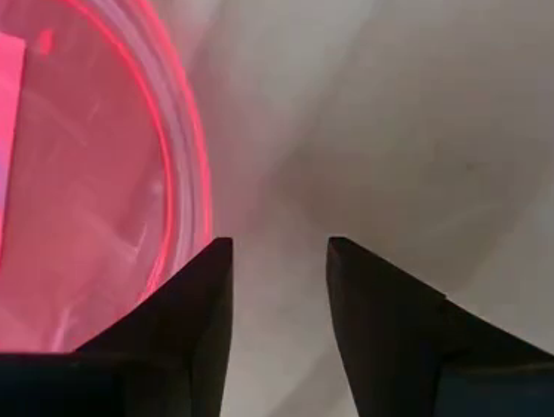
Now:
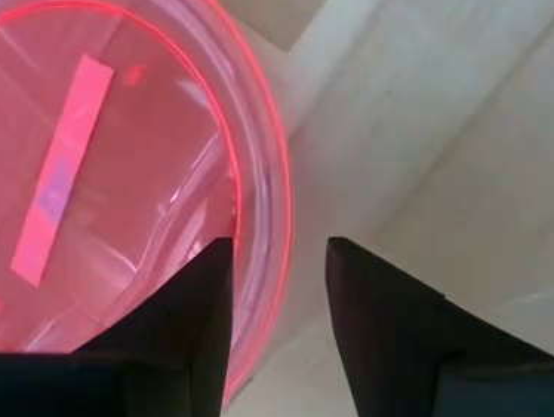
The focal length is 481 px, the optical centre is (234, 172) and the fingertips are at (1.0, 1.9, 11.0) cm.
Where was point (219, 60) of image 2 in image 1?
[115, 11]
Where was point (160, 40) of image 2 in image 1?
[60, 0]
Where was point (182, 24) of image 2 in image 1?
out of view
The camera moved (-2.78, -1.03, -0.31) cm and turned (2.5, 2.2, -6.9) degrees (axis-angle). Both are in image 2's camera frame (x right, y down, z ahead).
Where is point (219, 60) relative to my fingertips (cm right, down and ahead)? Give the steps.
Match in image 1: (115, 11)
Lens distortion: small
Corrected for the turn = (115, 11) rotated by (-2.5, -2.2, 6.9) degrees = (116, 18)
Shift in x = 116 - 219 = -103 px
Pixels from centre = 116 - 234 = -118 px
Depth = (focal length * move right - pixels from centre * move ahead) / shift = (481 * (-2.78) - (-118) * (-0.31)) / (-103) = (-1337.18 - 36.58) / (-103) = -1373.76 / (-103) = 13.3 cm
Right of the camera = (x - centre x) * depth / focal length = (219 - 234) * 13.3 / 481 = -0.4 cm
Down from the camera = (y - centre y) * depth / focal length = (60 - 172) * 13.3 / 481 = -3.1 cm
Offset = (right, down, depth) - fingertips = (-0.4, -3.1, 13.3) - (1.0, 1.9, 11.0) = (-1.4, -5.0, 2.3) cm
Is that point where the fingertips would close? no
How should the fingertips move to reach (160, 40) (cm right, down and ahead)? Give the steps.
Match in image 1: (60, 0)
Lens distortion: small
Corrected for the turn = (60, 0) rotated by (-2.5, -2.2, 6.9) degrees = (63, 0)
Shift in x = 63 - 160 = -97 px
Pixels from centre = 63 - 234 = -171 px
Depth = (focal length * move right - pixels from centre * move ahead) / shift = (481 * (-2.78) - (-171) * (-0.31)) / (-97) = (-1337.18 - 53.01) / (-97) = -1390.19 / (-97) = 14.3 cm
Right of the camera = (x - centre x) * depth / focal length = (160 - 234) * 14.3 / 481 = -2.2 cm
Down from the camera = (y - centre y) * depth / focal length = (40 - 172) * 14.3 / 481 = -3.9 cm
Offset = (right, down, depth) - fingertips = (-2.2, -3.9, 14.3) - (1.0, 1.9, 11.0) = (-3.2, -5.8, 3.3) cm
Is that point where the fingertips would close? no
